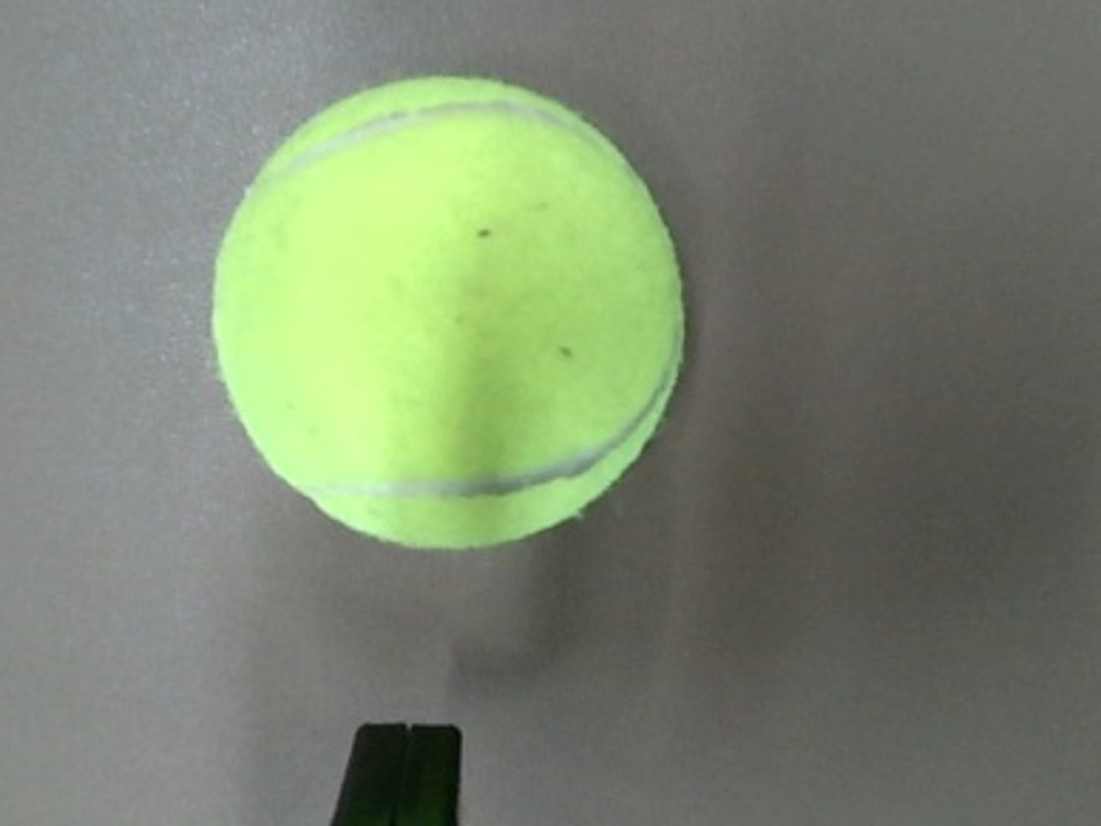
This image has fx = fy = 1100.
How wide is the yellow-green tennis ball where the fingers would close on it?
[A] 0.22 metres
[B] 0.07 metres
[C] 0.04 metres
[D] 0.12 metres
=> [B]
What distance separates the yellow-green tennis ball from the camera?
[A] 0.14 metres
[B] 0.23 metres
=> [A]
